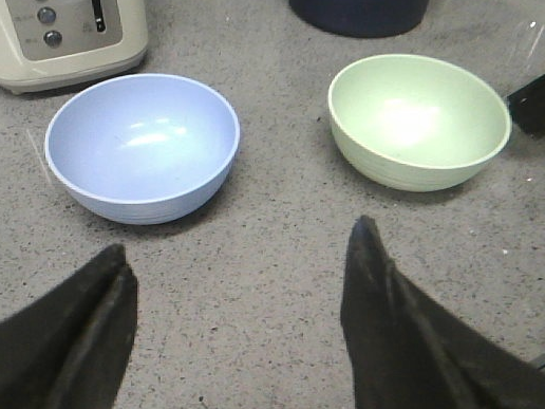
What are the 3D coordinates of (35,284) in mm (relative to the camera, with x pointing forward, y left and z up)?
(339, 154, -52)

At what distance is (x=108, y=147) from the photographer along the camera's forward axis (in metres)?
0.397

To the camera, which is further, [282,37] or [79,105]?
[282,37]

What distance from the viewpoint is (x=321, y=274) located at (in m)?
0.358

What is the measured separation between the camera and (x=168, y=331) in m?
0.325

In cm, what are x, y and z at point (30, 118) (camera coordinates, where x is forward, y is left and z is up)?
(44.0, 20.9, 7.4)

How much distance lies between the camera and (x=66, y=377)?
0.073 m

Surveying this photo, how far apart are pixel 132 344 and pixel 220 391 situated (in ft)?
0.671

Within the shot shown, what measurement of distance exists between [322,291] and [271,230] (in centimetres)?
5.8

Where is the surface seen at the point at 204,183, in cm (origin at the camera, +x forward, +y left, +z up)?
(32.9, 4.3, 1.3)

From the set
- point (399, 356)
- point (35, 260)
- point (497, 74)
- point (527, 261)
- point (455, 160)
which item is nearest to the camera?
point (399, 356)

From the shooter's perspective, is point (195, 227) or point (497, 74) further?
point (497, 74)

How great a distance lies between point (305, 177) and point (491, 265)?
5.76 inches

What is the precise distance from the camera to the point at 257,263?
361mm

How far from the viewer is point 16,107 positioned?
17.62 inches

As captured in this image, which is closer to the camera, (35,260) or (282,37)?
(35,260)

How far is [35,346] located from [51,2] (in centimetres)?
39.3

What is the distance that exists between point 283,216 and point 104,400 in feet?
0.973

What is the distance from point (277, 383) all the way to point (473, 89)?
281mm

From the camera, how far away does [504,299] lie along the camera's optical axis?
1.166ft

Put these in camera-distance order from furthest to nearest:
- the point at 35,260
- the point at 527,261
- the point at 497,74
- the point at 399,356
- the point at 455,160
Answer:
1. the point at 497,74
2. the point at 455,160
3. the point at 527,261
4. the point at 35,260
5. the point at 399,356

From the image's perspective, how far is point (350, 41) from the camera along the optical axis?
54.7cm

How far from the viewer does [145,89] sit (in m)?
0.402
